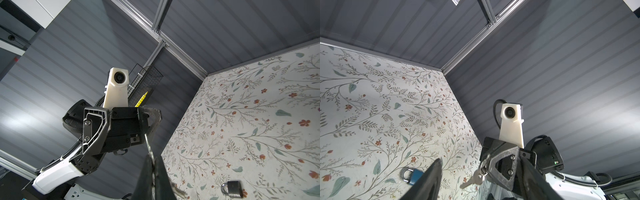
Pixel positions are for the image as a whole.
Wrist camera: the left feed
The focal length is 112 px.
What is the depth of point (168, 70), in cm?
77.4
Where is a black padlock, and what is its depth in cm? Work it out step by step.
Location: (233, 188)
Edges: (220, 189), (241, 189)
Size in the image = 241 − 220 = 21 px
True size ≈ 5.4 cm
Depth = focal length × true size ÷ size in the image = 112 × 5.4 ÷ 21 = 28.8 cm
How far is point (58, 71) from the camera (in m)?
0.634
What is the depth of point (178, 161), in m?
0.516
